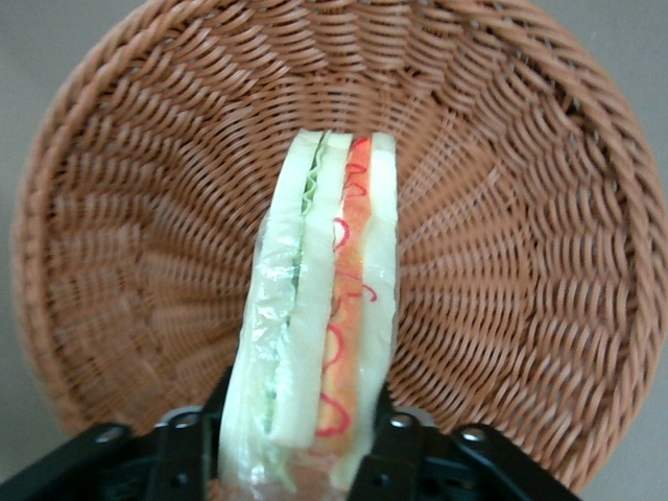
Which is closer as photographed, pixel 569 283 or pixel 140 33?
pixel 140 33

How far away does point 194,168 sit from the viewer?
8.73 inches

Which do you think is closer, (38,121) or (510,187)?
(510,187)

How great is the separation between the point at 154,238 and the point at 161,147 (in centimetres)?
5.0

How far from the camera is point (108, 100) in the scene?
0.593 ft

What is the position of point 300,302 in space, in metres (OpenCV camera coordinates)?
(-0.012, 0.015, 0.135)

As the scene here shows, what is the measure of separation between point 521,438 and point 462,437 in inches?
4.94

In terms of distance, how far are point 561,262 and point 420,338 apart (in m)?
0.083

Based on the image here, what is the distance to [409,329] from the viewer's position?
229 mm

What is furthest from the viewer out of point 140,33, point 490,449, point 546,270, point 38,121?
point 38,121

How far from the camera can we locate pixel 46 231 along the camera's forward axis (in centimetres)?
18.5

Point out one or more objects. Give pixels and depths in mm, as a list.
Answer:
- wicker floor (502, 240): 219 mm

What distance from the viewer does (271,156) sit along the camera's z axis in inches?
8.81

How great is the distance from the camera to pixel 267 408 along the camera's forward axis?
121 mm

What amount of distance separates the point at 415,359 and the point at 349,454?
4.53 inches

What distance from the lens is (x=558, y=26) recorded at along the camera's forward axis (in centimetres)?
16.6

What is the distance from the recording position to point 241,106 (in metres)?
0.217

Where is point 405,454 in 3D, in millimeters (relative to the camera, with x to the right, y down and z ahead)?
(17, 48, 97)
